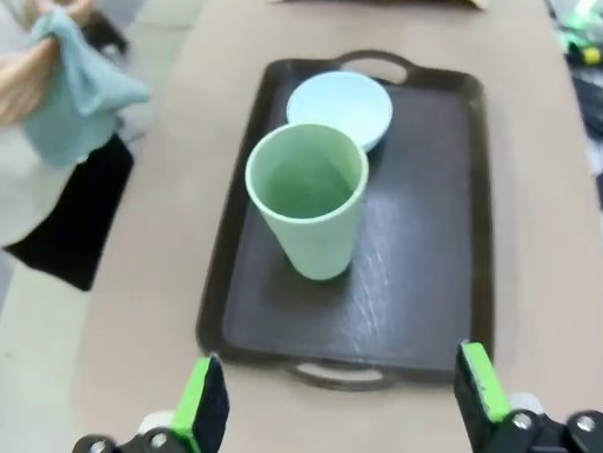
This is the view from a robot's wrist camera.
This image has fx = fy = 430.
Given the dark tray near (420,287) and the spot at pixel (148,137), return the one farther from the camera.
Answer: spot at pixel (148,137)
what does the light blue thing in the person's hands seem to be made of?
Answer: soft fabric
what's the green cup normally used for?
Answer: it's normally used for holding drinks.
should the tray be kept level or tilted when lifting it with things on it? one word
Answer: level
